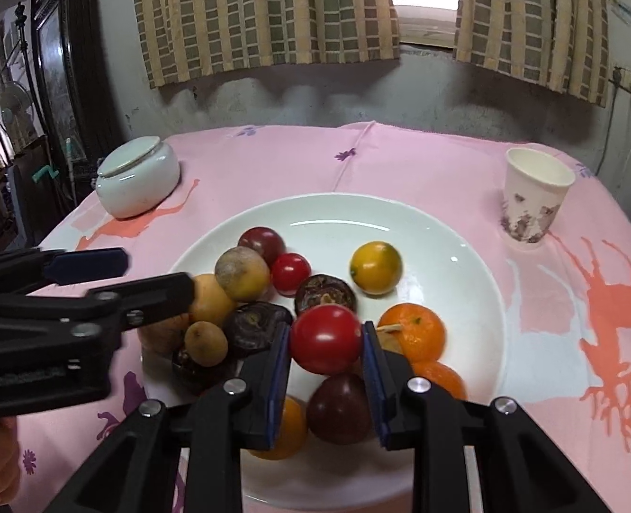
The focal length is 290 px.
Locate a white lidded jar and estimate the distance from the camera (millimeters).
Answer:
(138,181), 330 millimeters

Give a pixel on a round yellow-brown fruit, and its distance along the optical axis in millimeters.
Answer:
[242, 273], 192 millimeters

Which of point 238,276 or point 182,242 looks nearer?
point 238,276

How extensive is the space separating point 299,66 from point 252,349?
905 millimetres

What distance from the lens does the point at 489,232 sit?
25.2 cm

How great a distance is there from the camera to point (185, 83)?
0.920 meters

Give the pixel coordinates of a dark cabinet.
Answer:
(57,91)

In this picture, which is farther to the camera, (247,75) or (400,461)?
(247,75)

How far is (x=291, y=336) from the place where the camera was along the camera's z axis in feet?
0.371

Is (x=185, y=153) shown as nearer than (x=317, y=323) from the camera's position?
No

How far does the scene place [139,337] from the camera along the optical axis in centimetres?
16.0

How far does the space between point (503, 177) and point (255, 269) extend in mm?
323

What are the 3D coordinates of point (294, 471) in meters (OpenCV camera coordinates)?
(-0.013, 0.119, 0.129)

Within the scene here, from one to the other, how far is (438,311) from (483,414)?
13.8 cm

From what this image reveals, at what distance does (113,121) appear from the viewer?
3.563ft

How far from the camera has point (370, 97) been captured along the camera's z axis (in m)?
0.797

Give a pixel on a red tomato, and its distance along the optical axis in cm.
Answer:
(326, 345), 10.5 cm

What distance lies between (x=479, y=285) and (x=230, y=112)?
1.056 m

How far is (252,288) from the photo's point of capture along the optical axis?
19.5 centimetres

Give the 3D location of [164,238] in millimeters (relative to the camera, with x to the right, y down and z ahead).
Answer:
(-176, -20, 306)

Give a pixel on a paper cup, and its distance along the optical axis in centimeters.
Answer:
[536, 200], 19.4 centimeters

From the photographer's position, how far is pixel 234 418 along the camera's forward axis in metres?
0.069

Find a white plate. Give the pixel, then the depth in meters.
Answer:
(332,204), 0.273 meters
